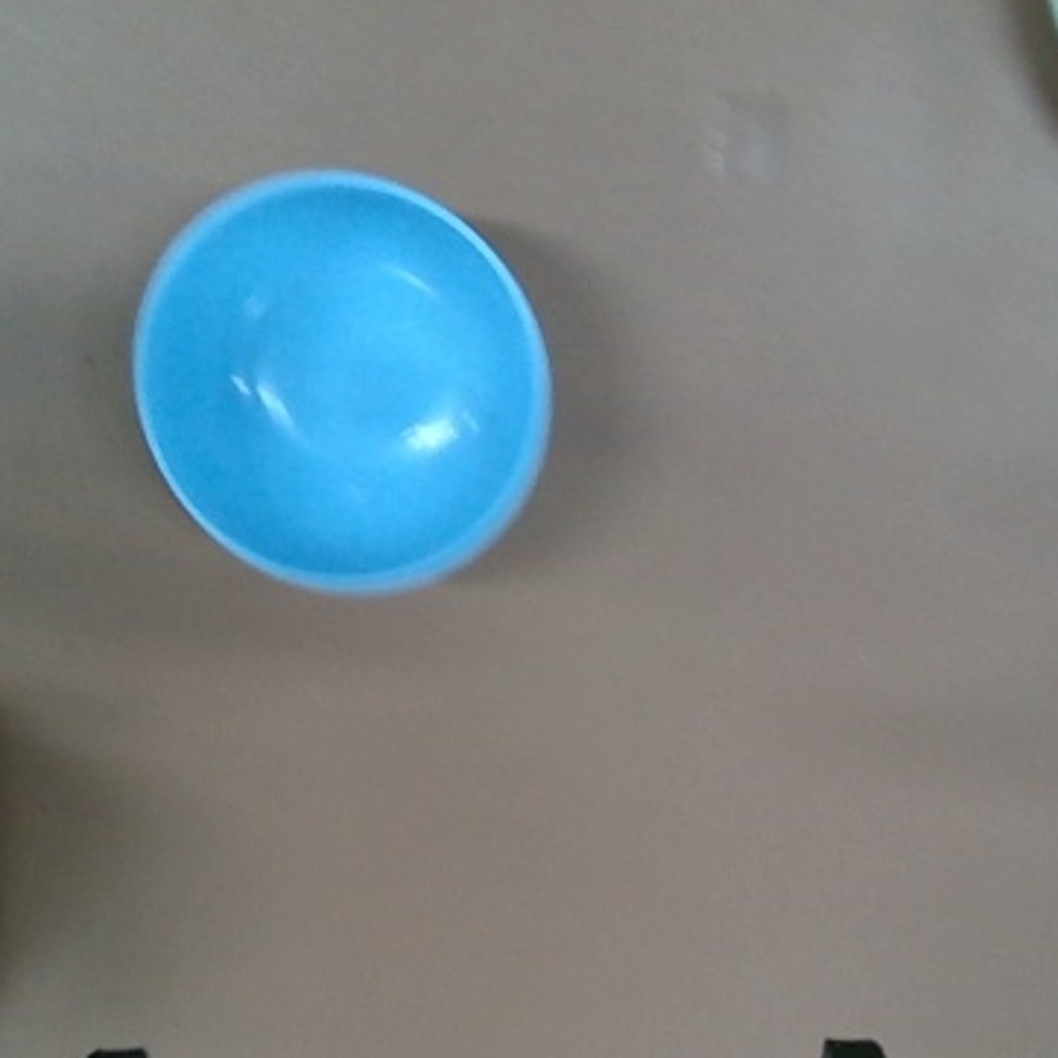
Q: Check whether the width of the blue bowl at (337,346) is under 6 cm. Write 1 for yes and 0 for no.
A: 0
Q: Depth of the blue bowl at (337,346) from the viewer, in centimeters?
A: 41.5 cm
